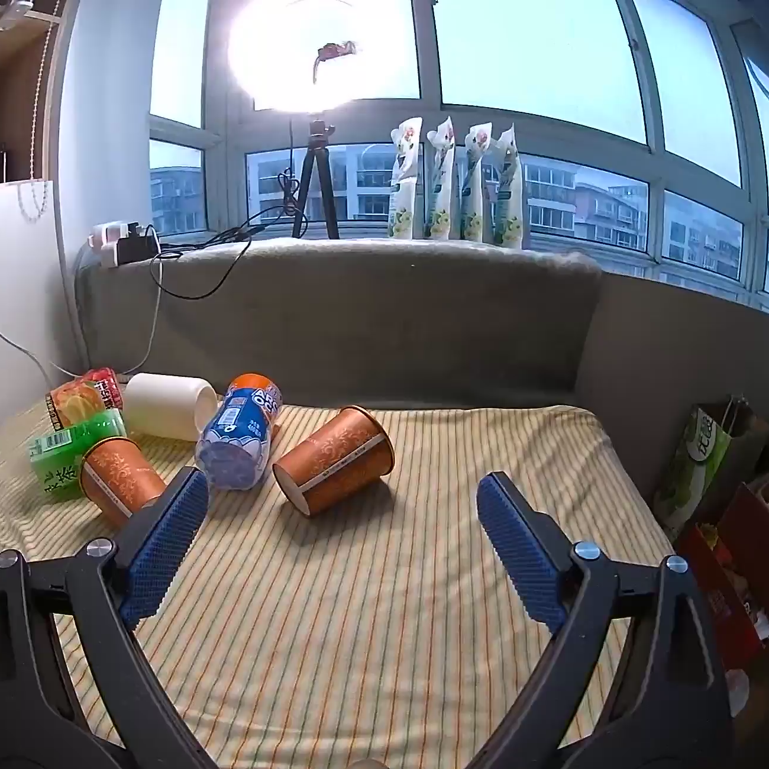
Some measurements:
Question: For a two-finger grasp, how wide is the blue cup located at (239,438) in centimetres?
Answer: 5.9 cm.

